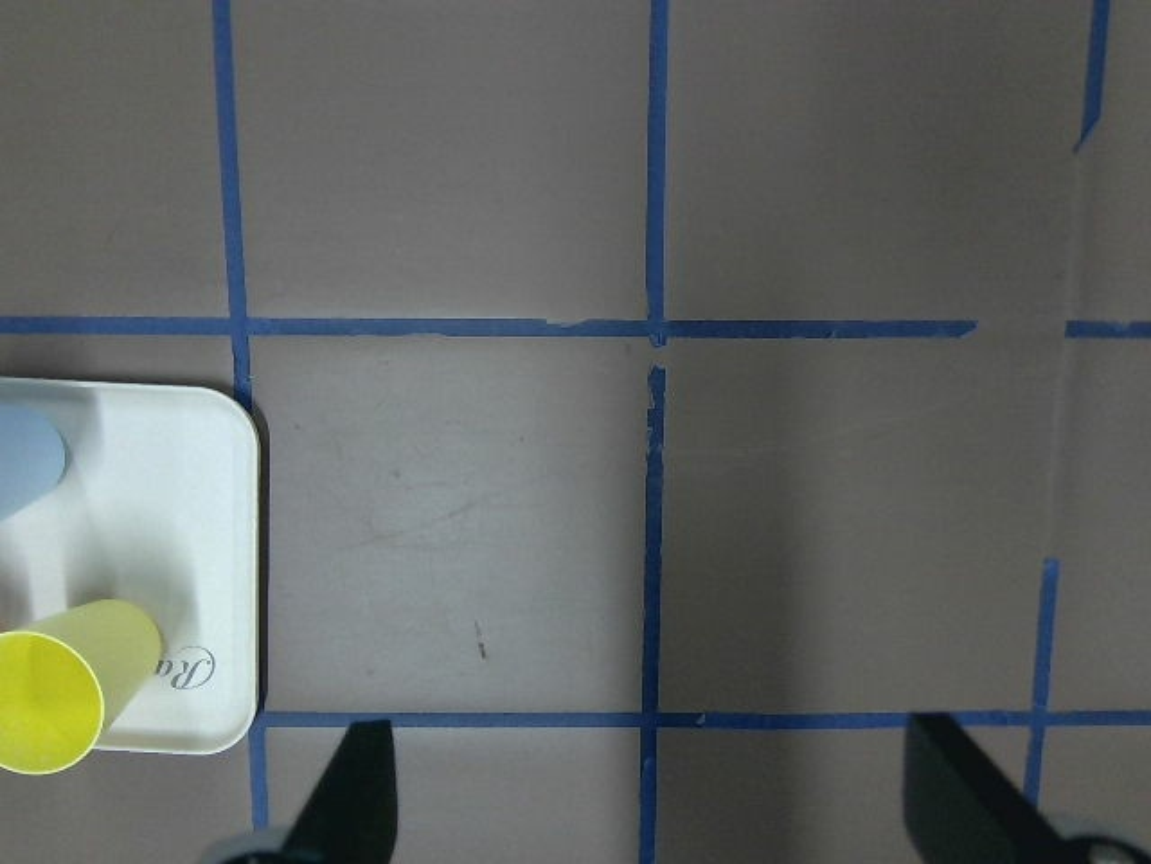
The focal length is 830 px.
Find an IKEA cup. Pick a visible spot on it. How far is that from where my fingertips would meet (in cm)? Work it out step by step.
Where the fingertips would meet: pixel (644, 733), depth ≈ 16.0 cm
IKEA cup: pixel (45, 710), depth ≈ 45.3 cm
Ahead = object depth − fingertip depth = 45.3 − 16.0 = 29.3 cm
Right of the fingertips ≈ -30.6 cm
Down from the fingertips ≈ 9.5 cm
Total distance = √(ahead² + right² + down²) = √(29.3² + (-30.6)² + 9.5²) = 43.4 cm
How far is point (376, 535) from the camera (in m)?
0.494
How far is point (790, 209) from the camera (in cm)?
46.8
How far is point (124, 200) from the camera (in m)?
0.464
